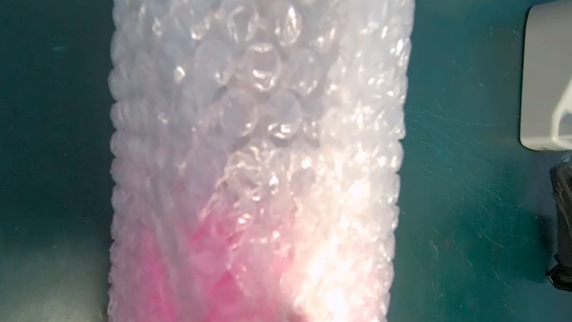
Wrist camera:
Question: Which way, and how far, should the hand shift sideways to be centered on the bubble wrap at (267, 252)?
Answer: right 0.6 centimetres

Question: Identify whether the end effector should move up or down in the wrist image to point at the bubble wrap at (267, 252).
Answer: up

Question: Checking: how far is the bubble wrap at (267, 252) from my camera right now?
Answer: 8.9 centimetres

